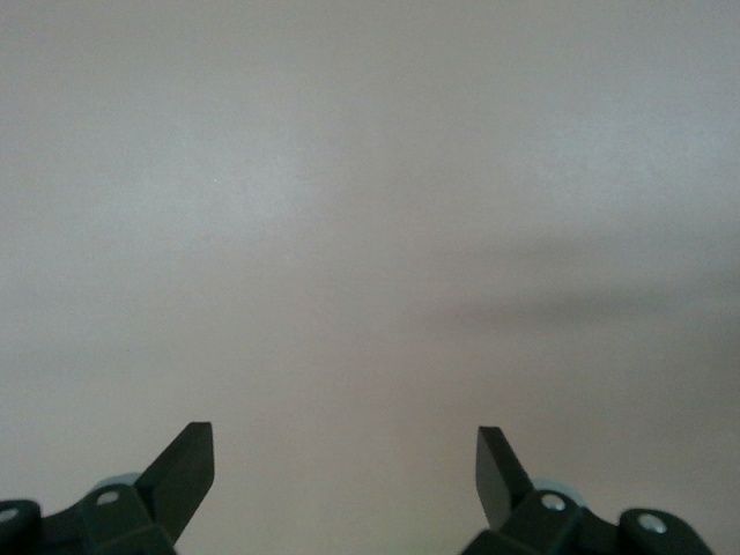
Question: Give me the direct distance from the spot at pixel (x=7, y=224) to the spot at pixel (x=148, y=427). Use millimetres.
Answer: 335

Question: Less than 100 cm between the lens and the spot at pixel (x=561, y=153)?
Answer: Yes.

